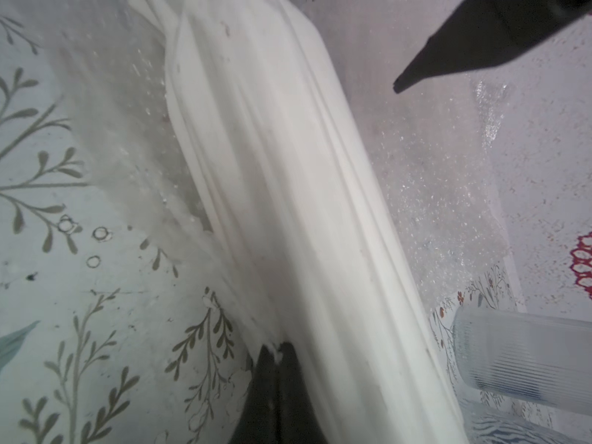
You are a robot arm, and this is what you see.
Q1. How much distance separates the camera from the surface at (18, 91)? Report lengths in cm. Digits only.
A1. 9.6

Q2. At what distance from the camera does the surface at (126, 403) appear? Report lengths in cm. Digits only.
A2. 10.4

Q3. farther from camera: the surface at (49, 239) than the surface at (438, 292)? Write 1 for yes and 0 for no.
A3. 0

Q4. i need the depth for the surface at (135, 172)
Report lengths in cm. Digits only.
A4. 12.0

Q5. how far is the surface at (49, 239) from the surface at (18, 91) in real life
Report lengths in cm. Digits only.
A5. 6.1

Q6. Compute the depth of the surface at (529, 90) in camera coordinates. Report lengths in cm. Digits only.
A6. 44.8

